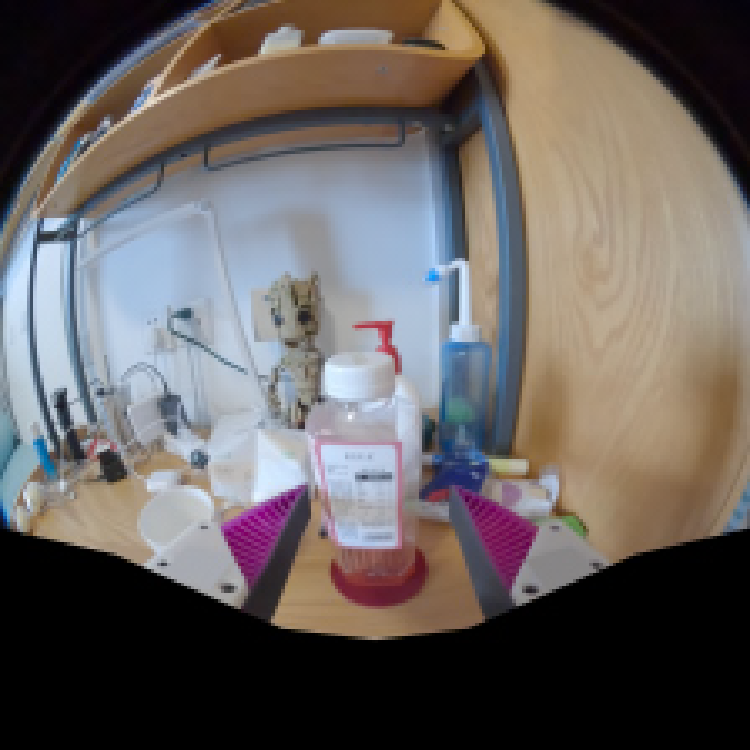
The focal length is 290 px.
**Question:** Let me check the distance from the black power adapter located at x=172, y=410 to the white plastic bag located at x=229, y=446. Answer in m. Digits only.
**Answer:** 0.18

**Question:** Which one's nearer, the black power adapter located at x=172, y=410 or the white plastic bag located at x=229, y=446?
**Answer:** white plastic bag

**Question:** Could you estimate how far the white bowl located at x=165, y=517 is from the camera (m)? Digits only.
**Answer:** 0.17

